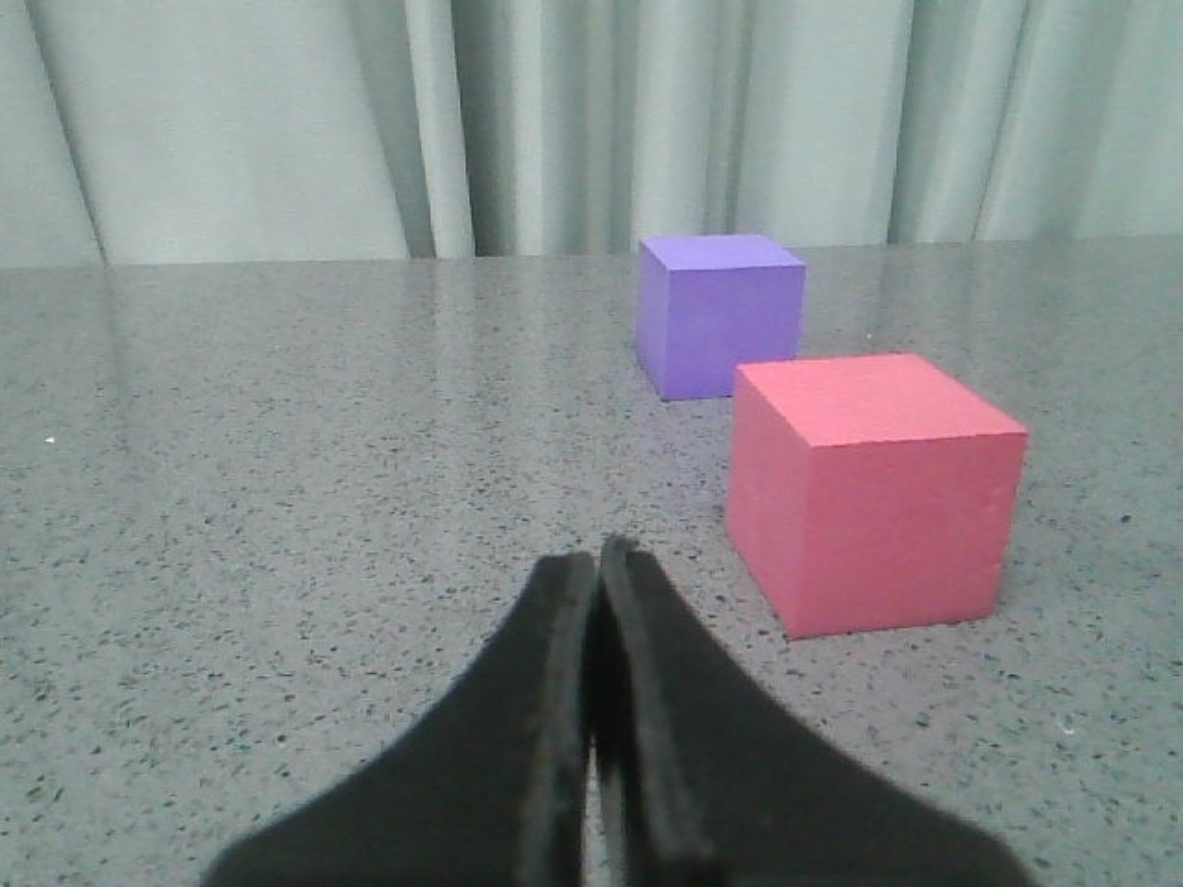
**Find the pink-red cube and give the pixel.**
x=873, y=488

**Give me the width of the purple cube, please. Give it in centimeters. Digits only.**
8.0

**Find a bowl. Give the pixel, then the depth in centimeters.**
no bowl in this image

